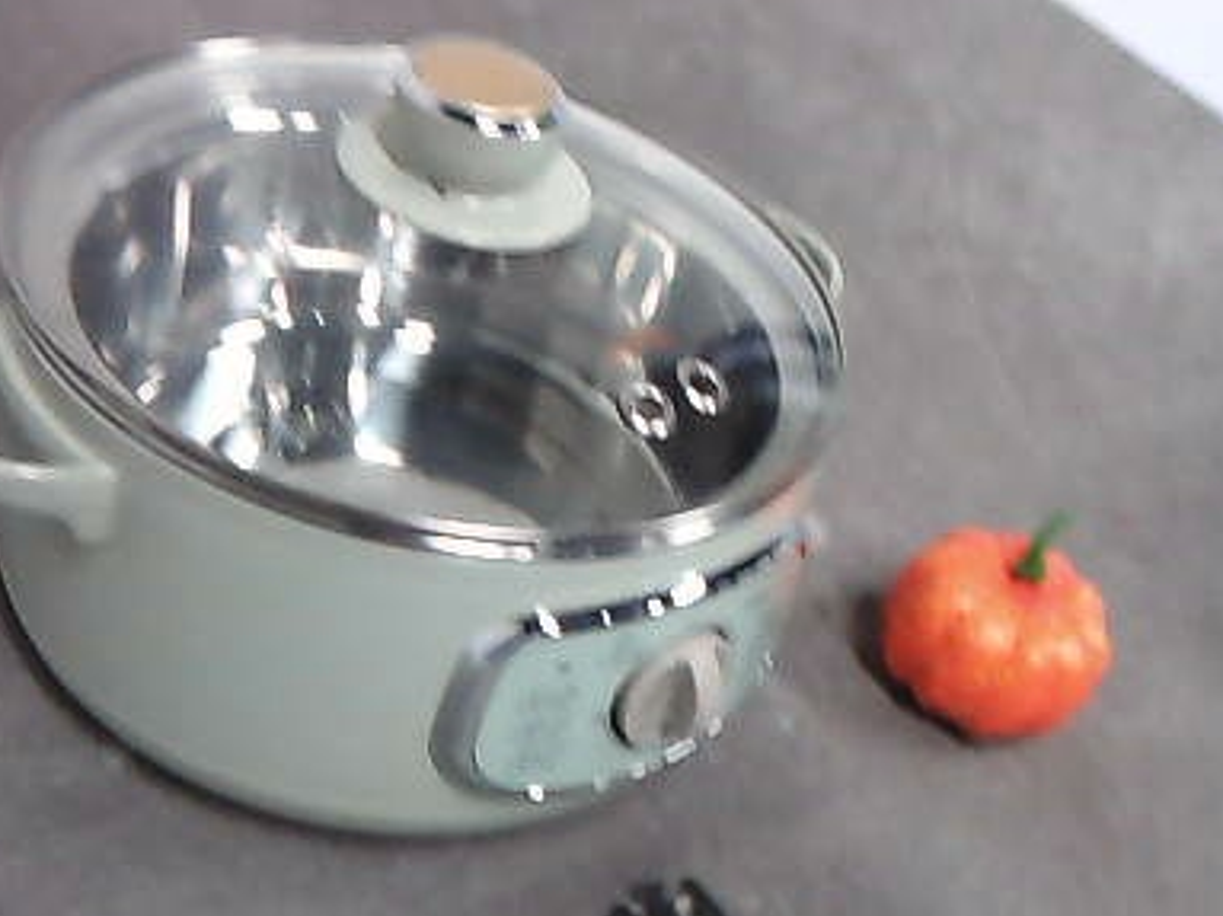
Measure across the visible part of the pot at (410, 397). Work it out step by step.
Real span: about 21.3 cm
Edges: (166, 766), (567, 103)
Apparent span = sqrt((567 - 166)^2 + (766 - 103)^2) = 775 px
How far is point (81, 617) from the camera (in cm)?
39.1
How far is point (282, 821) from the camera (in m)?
0.438
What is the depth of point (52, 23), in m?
0.716
